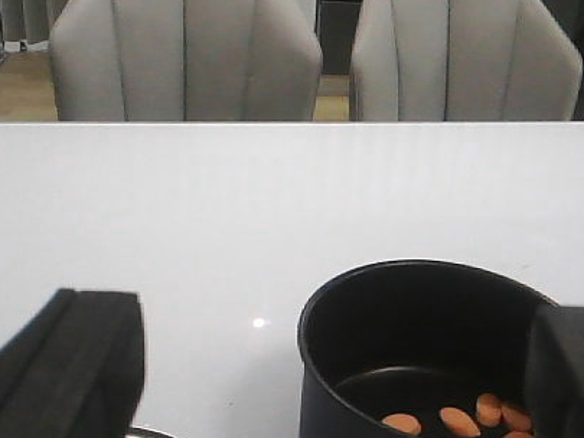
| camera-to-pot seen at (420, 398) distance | 18.7 in. |
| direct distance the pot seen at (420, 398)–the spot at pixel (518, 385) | 2.5 in. |
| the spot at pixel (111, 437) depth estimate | 3.7 in. |
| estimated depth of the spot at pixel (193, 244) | 25.6 in. |
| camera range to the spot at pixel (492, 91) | 55.8 in. |
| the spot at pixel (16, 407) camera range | 3.3 in. |
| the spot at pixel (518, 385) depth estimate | 17.9 in. |
